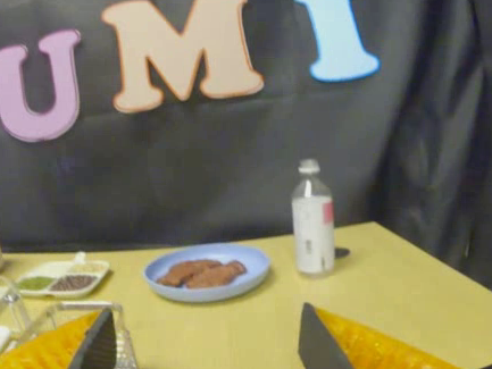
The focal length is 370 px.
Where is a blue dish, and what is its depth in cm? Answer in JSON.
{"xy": [225, 252], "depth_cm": 63.4}
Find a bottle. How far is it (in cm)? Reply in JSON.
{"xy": [310, 193], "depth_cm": 50.7}
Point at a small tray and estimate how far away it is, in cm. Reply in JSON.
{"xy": [63, 278], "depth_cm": 57.7}
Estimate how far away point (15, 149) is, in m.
0.913
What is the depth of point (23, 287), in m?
0.537
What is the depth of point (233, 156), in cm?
86.3
